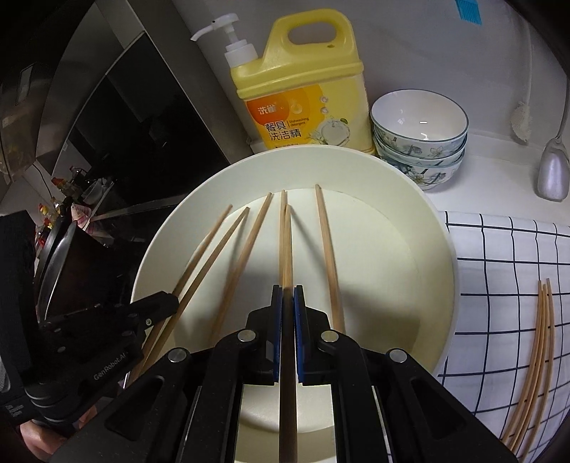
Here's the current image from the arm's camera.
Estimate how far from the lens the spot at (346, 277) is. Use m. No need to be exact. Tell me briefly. The spot at (346, 277) is at a depth of 0.19 metres.
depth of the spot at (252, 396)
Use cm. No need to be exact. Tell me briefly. From the lens, the spot at (252, 396) is about 15 centimetres away.
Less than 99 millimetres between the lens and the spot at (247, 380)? Yes
